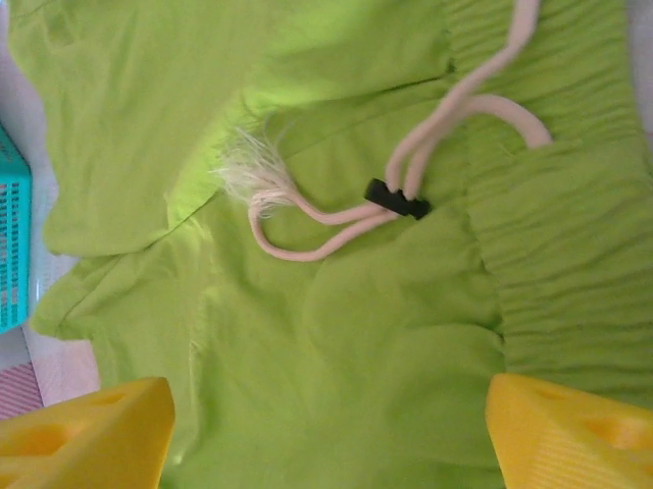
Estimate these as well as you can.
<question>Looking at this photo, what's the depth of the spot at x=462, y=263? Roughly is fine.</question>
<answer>139 mm.</answer>
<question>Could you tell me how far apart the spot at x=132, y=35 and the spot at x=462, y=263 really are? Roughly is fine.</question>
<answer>282 mm.</answer>
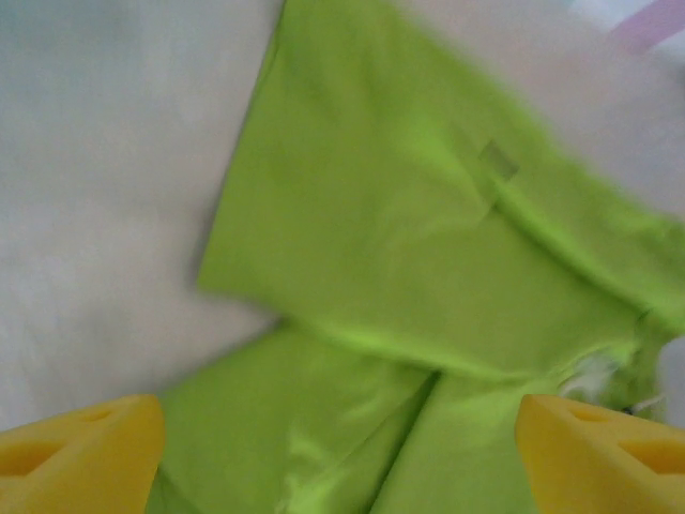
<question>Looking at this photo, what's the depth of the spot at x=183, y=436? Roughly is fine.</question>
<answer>217 mm.</answer>
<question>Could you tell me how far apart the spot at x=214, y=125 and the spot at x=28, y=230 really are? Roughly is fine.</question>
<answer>120 mm.</answer>
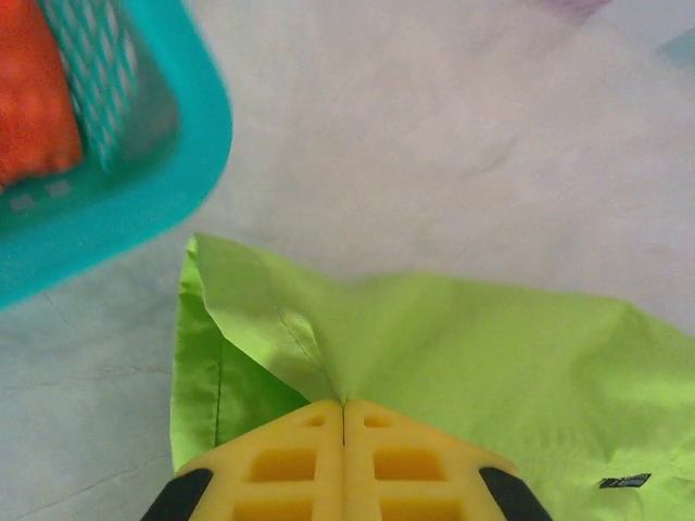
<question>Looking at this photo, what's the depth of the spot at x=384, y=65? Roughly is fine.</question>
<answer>261 mm.</answer>
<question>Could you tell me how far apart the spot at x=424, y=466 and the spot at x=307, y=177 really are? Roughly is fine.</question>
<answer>184 mm.</answer>
